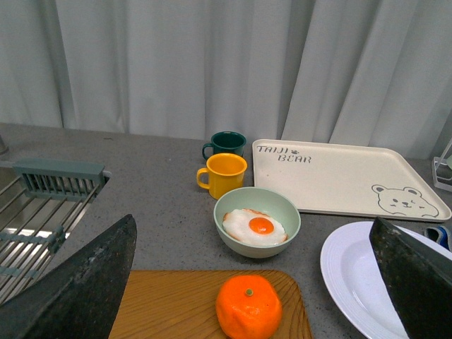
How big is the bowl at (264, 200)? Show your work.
Real size ~ 13.2 cm
Edges: (217, 202), (291, 240)
Size in pixels = sqrt((291 - 217)**2 + (240 - 202)**2) = 83 px
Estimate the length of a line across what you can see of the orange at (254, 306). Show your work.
Real size ~ 7.2 cm
Edges: (215, 306), (281, 306)
Size in pixels = 281 - 215 = 66 px
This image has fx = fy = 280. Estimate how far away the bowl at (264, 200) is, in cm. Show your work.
Depth = focal length * real size / size in pixels = 280 * 13.2 / 83 = 44.5 cm
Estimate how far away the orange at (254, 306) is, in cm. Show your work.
Depth = focal length * real size / size in pixels = 280 * 7.2 / 66 = 30.5 cm
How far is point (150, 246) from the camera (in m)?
0.444
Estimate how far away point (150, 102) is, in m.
0.710
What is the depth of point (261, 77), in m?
0.648
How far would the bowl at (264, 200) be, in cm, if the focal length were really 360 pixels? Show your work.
Depth = focal length * real size / size in pixels = 360 * 13.2 / 83 = 57.3 cm
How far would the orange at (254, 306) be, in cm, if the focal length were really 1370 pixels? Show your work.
Depth = focal length * real size / size in pixels = 1370 * 7.2 / 66 = 149.5 cm
